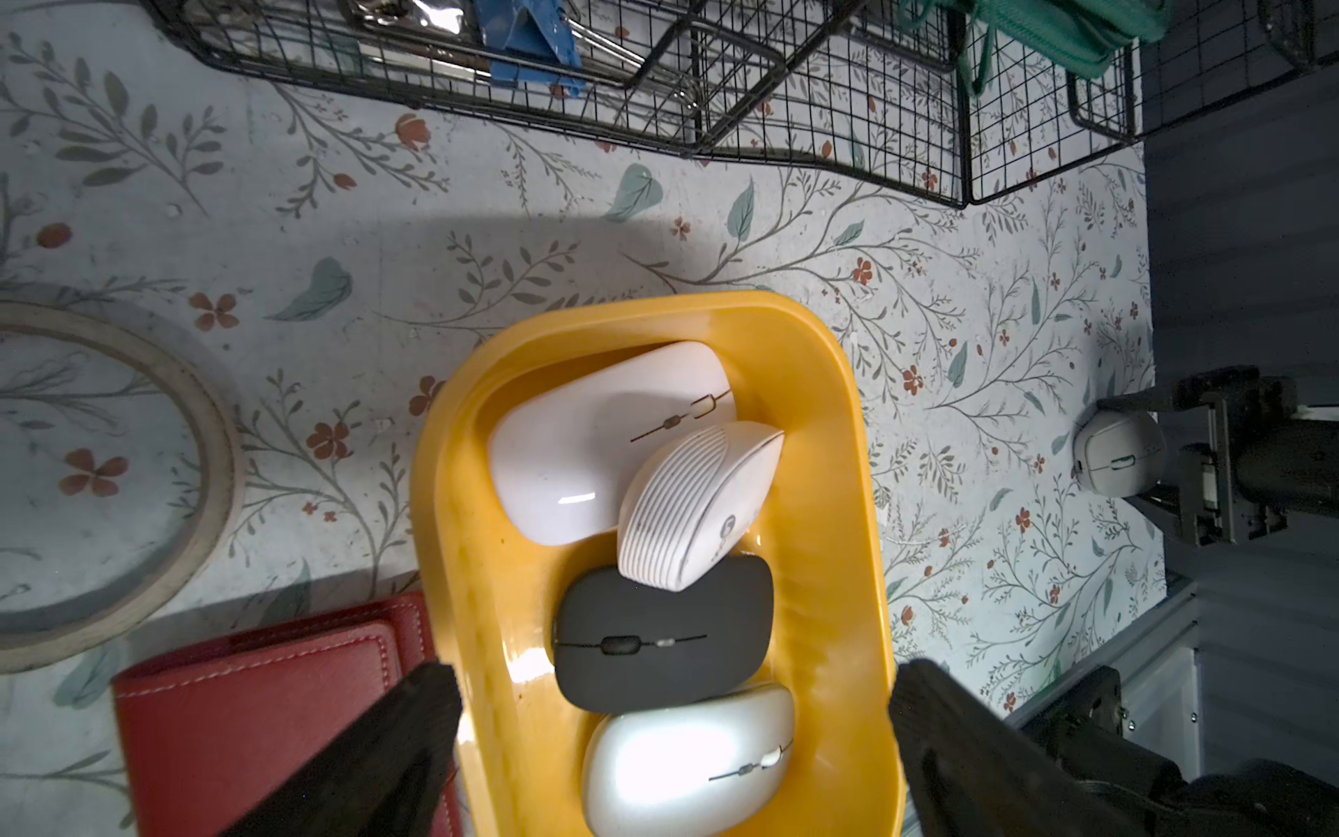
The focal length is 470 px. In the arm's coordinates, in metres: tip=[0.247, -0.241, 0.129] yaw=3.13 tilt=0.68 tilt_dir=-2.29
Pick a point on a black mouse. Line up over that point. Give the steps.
Black mouse: at (648, 649)
Spot straight below the gripper: (542, 557)
Gap right in the image ≈ 0.037 m
Gap up in the image ≈ -0.034 m
Image right, in the arm's axes = (cos(yaw), sin(yaw)) = (cos(3.13), sin(3.13)) = (-1.000, 0.012)
Image up, in the arm's axes = (-sin(yaw), cos(yaw)) = (-0.012, -1.000)
Move = gap right × image right + gap up × image up = 0.037 × (-1.000, 0.012) + (-0.034) × (-0.012, -1.000) = (-0.037, 0.034) m
New position = tip + move = (0.247, -0.241) + (-0.037, 0.034) = (0.210, -0.207) m
Distance to move = √((-0.037)² + 0.034²) = 0.050 m
Lined up before the move (within 0.02 m)? 0.050 ≥ 0.02, so no
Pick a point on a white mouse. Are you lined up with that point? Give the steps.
White mouse: at (685, 768)
Spot straight below the gripper: (542, 557)
Gap right in the image ≈ 0.056 m
Gap up in the image ≈ -0.085 m
Image right, in the arm's axes = (cos(yaw), sin(yaw)) = (cos(3.13), sin(3.13)) = (-1.000, 0.012)
Image up, in the arm's axes = (-sin(yaw), cos(yaw)) = (-0.012, -1.000)
Move = gap right × image right + gap up × image up = 0.056 × (-1.000, 0.012) + (-0.085) × (-0.012, -1.000) = (-0.055, 0.086) m
New position = tip + move = (0.247, -0.241) + (-0.055, 0.086) = (0.192, -0.155) m
Distance to move = √((-0.055)² + 0.086²) = 0.102 m
Lined up (within 0.02 m)? 0.102 ≥ 0.02, so no
